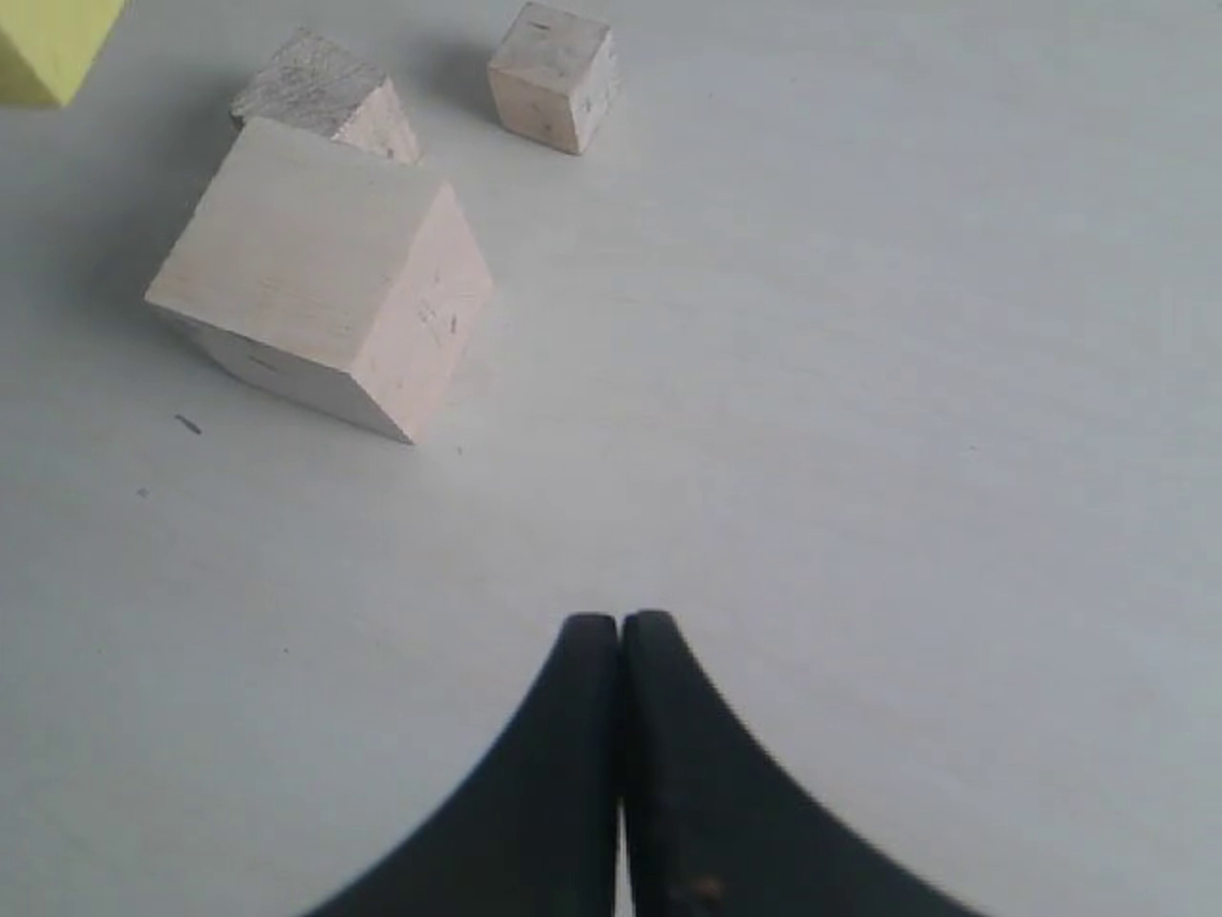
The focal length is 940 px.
- For someone standing opposite the camera and facing it, is the large pale wood cube seen at (325, 272) to their right or left of the smallest bare wood cube seen at (554, 75)?
= right
- To widen the gap between the large pale wood cube seen at (325, 272) and the smallest bare wood cube seen at (554, 75) by moving only the smallest bare wood cube seen at (554, 75), should it be shoved right or left in the image?
= right
